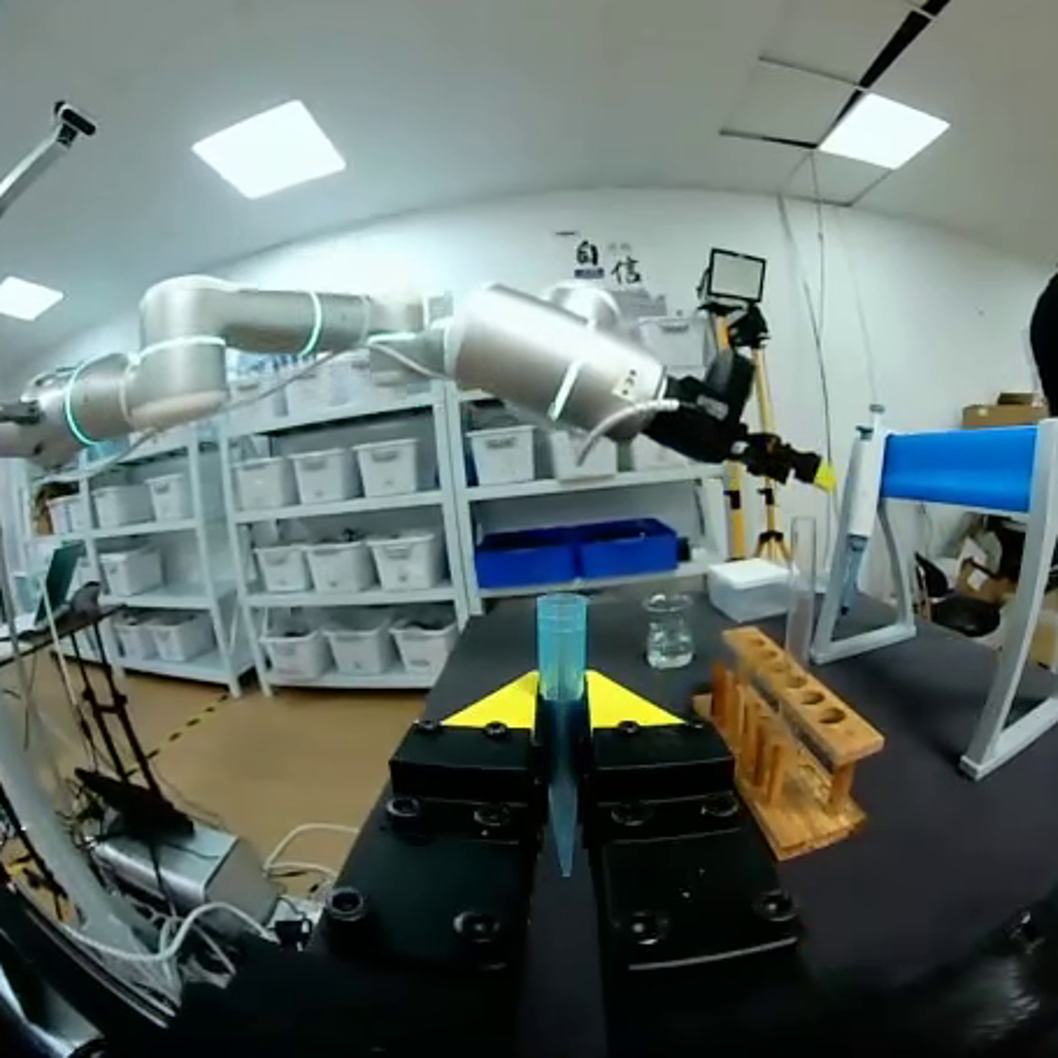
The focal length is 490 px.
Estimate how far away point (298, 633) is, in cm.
206.9
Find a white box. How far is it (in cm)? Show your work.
Position in the image: (501, 449)
Edge pixels: (474, 458), (530, 453)
Size in the image = √((530 − 474)² + (458 − 453)²) = 56 px
Physical size ≈ 23.7 cm
Depth = focal length × physical size / size in the image = 490 × 23.7 / 56 = 207.4 cm
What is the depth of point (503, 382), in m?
0.413
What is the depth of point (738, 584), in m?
0.707
